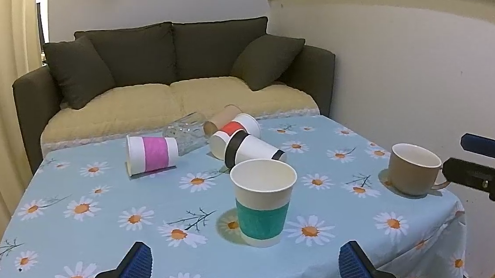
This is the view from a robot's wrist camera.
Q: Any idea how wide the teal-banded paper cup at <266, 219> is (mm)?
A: 61 mm
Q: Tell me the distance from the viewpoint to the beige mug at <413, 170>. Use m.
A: 0.392 m
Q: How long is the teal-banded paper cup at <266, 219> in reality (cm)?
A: 10.6 cm
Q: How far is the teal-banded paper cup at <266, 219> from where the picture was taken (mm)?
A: 300 mm
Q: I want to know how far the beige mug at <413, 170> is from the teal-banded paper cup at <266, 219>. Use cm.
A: 27.6 cm
